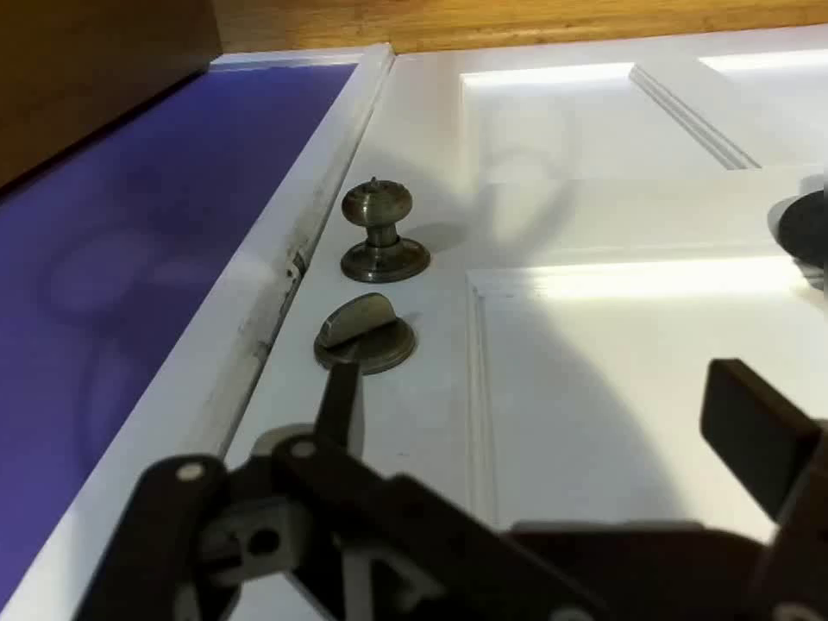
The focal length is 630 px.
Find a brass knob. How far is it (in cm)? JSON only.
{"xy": [388, 257], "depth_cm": 48.6}
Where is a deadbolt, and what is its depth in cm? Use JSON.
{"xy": [365, 337], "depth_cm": 39.2}
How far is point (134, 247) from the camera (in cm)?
56.6
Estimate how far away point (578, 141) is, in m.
0.777
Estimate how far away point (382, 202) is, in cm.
46.2
